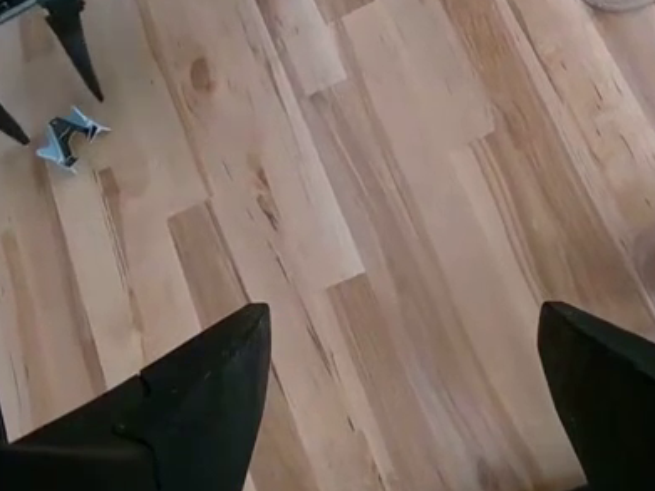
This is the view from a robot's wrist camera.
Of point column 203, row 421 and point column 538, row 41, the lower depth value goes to point column 203, row 421.
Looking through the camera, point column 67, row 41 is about 0.414 m away.
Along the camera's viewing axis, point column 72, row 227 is 0.457 m out.
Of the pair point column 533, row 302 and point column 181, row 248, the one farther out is point column 181, row 248.
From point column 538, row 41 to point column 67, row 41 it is 0.351 m.
